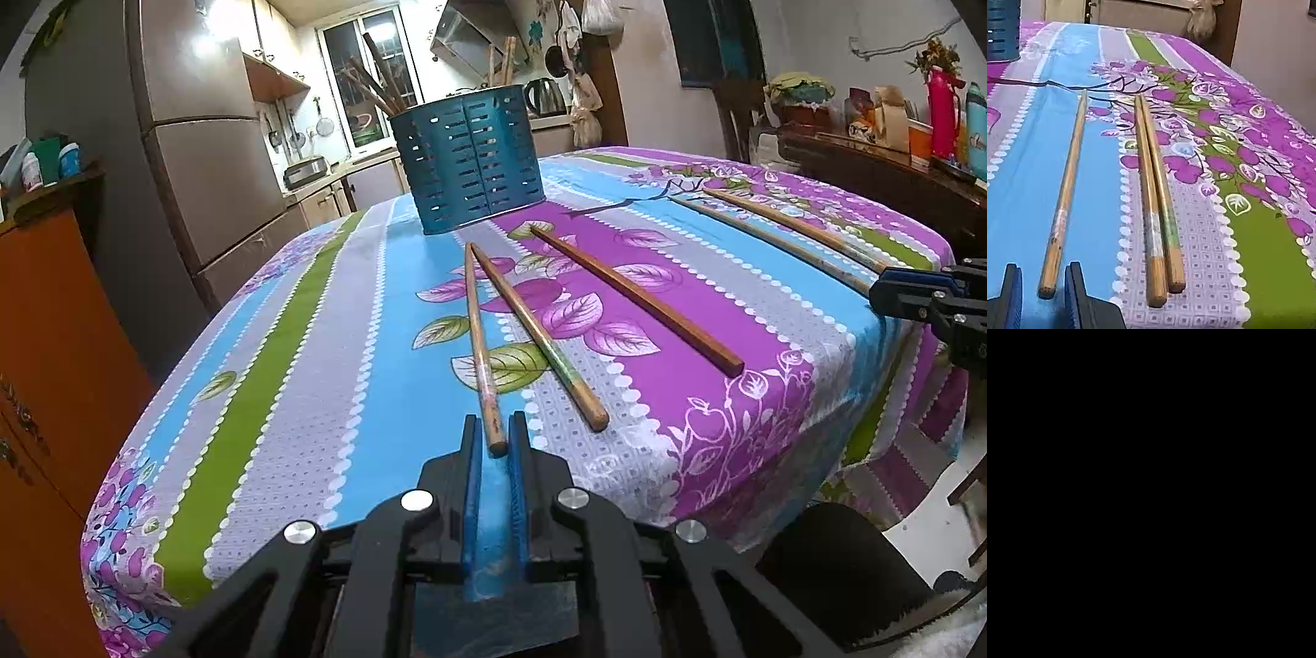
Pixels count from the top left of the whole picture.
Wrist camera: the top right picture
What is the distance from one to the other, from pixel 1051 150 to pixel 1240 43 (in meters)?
1.393

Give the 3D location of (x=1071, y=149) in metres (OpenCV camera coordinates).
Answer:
(-0.052, -0.010, 0.228)

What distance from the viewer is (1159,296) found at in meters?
0.131

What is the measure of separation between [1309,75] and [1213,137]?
1.549 metres

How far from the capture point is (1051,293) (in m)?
0.123

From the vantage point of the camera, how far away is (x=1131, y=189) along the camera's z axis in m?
0.201

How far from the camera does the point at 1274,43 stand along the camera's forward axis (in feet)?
4.787

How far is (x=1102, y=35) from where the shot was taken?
650 mm

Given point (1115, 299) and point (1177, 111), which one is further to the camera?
point (1177, 111)

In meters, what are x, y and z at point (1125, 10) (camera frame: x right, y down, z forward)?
(-0.083, -0.727, 1.557)

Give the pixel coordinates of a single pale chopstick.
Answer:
(1064, 193)

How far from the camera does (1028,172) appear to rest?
195 millimetres

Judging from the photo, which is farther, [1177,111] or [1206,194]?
[1177,111]

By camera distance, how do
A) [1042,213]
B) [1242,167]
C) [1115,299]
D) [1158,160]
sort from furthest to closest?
[1242,167] → [1158,160] → [1042,213] → [1115,299]

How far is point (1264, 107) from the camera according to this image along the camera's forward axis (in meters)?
0.400

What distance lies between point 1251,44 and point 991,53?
4.262 ft

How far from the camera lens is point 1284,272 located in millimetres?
164

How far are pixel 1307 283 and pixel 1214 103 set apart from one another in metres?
0.242
